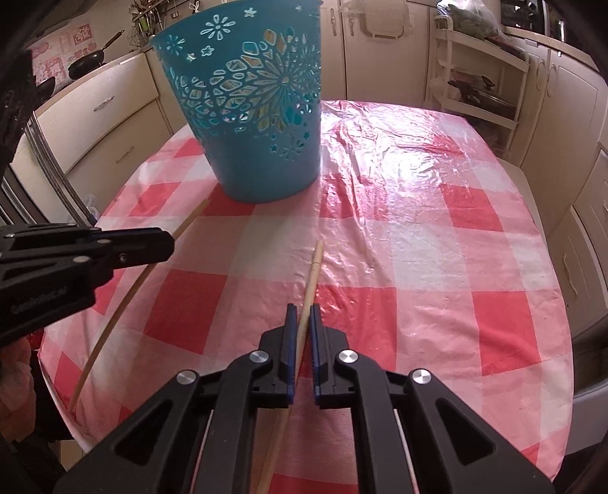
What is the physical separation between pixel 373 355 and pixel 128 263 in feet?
0.453

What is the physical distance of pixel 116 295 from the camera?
0.151m

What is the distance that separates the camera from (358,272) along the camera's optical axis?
0.144 m

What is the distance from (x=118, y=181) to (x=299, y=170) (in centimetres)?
126.8

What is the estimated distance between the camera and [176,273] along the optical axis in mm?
159

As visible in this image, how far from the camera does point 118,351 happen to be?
121 mm

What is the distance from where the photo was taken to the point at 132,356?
4.68 inches

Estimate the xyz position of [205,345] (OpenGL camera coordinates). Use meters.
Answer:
(-0.059, -0.055, -0.124)

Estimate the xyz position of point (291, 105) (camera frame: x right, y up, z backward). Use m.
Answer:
(-0.008, 0.097, -0.129)

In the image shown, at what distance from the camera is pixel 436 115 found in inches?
11.04

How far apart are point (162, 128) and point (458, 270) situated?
5.261 ft

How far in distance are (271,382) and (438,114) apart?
0.416 meters

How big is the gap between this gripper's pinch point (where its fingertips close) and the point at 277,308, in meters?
0.018

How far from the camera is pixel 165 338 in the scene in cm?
12.7

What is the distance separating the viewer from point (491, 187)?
0.178 meters

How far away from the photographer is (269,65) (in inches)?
3.90

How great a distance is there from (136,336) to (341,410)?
143mm

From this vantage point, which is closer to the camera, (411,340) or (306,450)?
(306,450)

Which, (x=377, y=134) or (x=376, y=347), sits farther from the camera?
(x=377, y=134)

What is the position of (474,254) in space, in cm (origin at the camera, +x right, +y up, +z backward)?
(12.5, 0.0, -13.9)

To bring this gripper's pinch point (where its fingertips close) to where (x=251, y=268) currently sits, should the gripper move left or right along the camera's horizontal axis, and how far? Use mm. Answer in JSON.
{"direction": "left", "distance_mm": 37}

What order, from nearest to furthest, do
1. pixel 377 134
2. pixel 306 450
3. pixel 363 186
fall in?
pixel 306 450, pixel 363 186, pixel 377 134

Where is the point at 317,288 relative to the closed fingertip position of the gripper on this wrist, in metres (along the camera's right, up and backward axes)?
(0.007, 0.016, -0.011)

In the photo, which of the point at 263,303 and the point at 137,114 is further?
the point at 137,114

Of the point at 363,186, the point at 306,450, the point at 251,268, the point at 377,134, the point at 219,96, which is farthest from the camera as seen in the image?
the point at 377,134

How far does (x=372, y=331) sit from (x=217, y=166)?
0.533 feet

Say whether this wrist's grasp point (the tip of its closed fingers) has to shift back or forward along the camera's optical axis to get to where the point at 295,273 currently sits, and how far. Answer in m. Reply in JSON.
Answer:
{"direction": "forward", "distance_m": 0.020}
